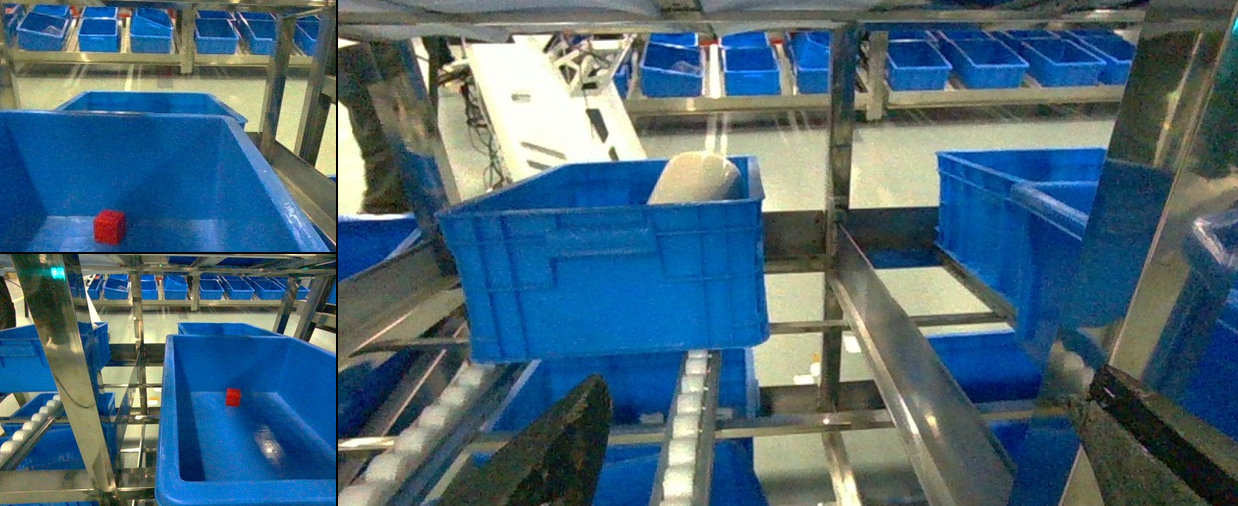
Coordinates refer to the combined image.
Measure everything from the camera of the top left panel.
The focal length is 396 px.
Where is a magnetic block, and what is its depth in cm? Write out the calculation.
Location: (108, 225)
Opposite edges: (110, 210), (110, 244)
Span in the image = 244 - 210 = 34 px
Physical span ≈ 4.8 cm
Depth = focal length · physical span / span in the image = 396 · 4.8 / 34 = 55.9 cm
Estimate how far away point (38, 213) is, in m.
0.622
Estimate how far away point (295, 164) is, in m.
0.875
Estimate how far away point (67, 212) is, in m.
0.624
